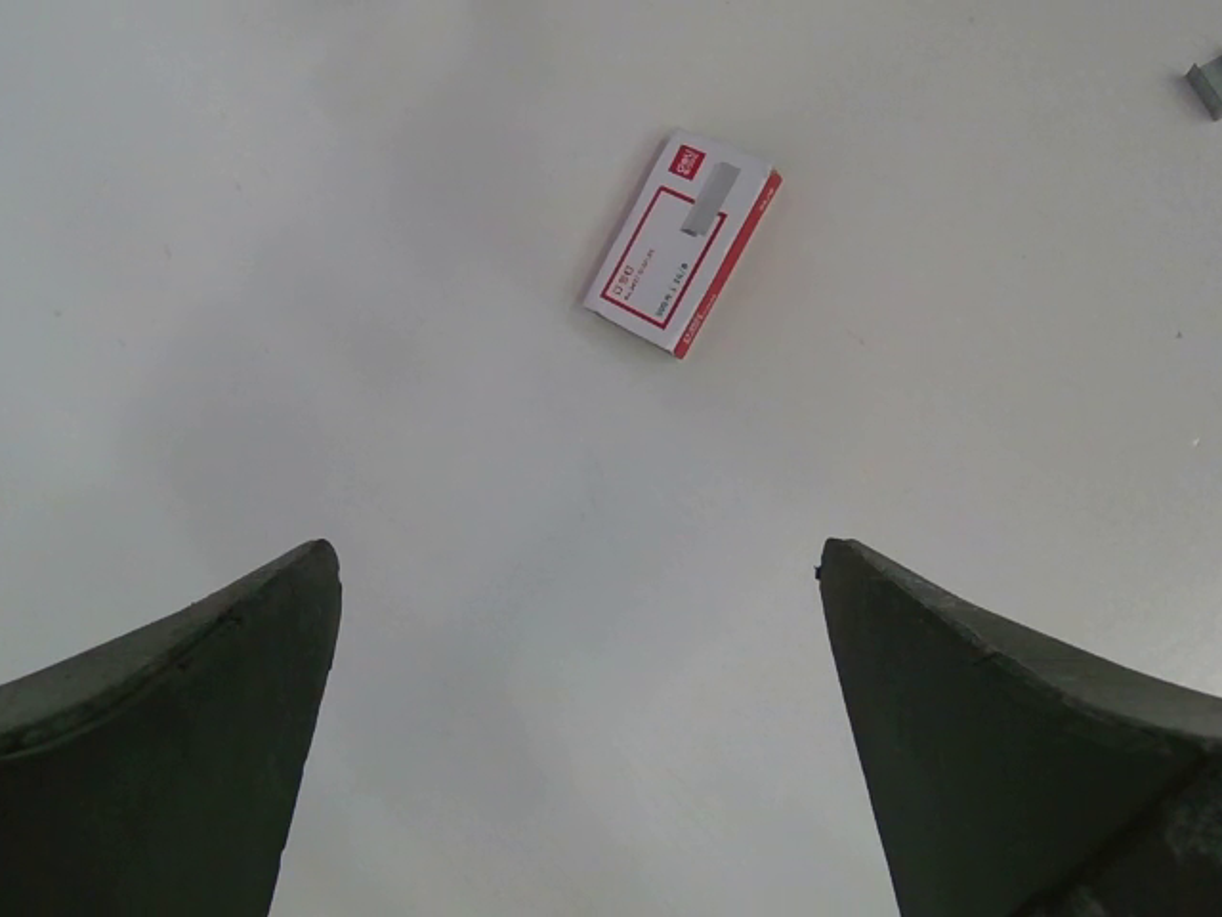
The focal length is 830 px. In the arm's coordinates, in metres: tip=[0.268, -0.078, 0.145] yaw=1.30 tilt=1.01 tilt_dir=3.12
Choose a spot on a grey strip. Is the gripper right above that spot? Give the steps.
Grey strip: at (711, 199)
Going straight down, the gripper lands at: (731, 545)
Error right in the image ≈ -0.003 m
Error up in the image ≈ 0.115 m
Image right, in the arm's axes = (cos(yaw), sin(yaw)) = (cos(1.30), sin(1.30)) = (0.267, 0.964)
Image up, in the arm's axes = (-sin(yaw), cos(yaw)) = (-0.964, 0.267)
Move = error right · image right + error up · image up = -0.003 · (0.267, 0.964) + 0.115 · (-0.964, 0.267) = (-0.112, 0.028) m
New position = tip + move = (0.268, -0.078) + (-0.112, 0.028) = (0.156, -0.050) m
Distance to move = √((-0.112)² + 0.028²) = 0.115 m
Lined up (within 0.02 m)? 0.115 ≥ 0.02, so no
